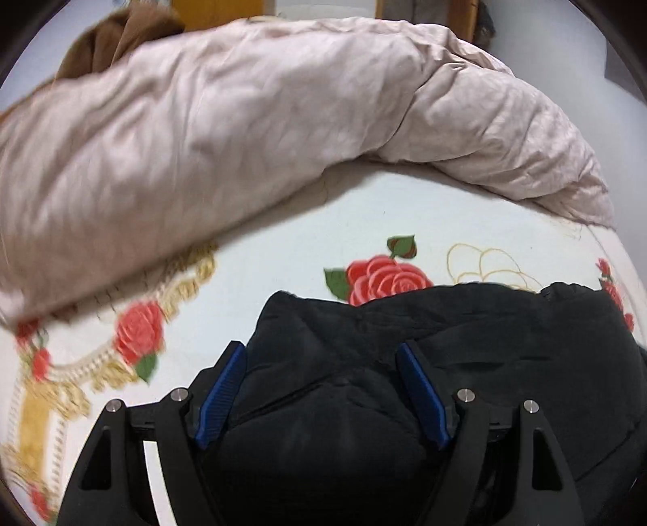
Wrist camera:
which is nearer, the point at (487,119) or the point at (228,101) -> the point at (228,101)
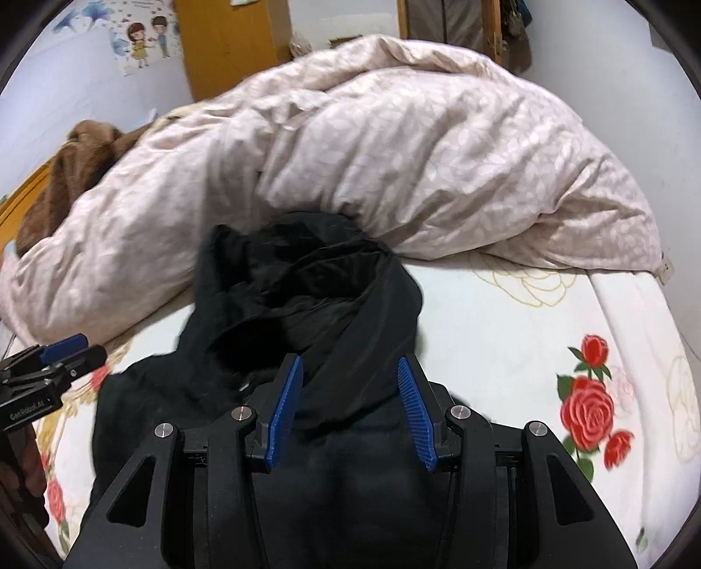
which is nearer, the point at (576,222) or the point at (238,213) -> the point at (576,222)
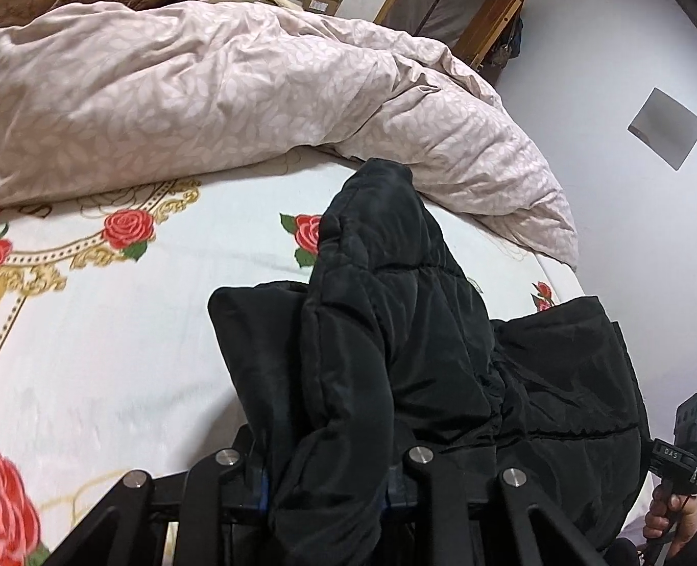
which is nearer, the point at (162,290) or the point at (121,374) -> the point at (121,374)
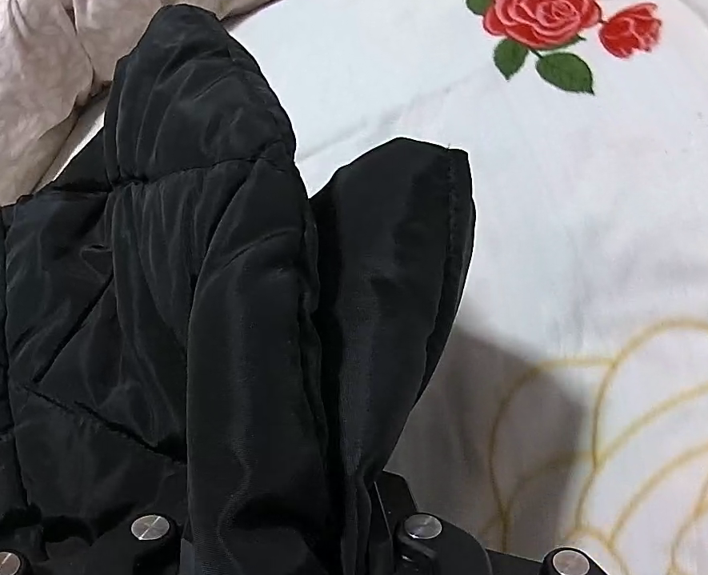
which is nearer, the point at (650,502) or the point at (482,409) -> the point at (650,502)
